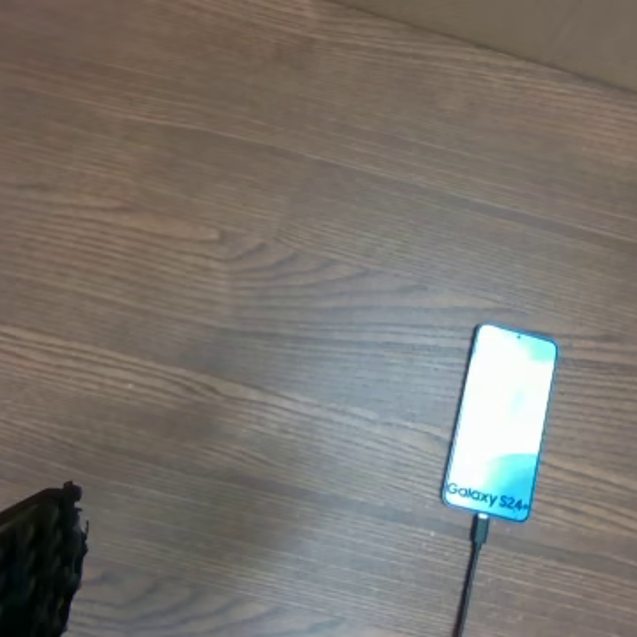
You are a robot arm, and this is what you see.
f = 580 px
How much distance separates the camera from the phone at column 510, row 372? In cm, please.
49.8cm
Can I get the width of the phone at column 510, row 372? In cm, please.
7.5cm
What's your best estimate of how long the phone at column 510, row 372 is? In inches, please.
6.1in
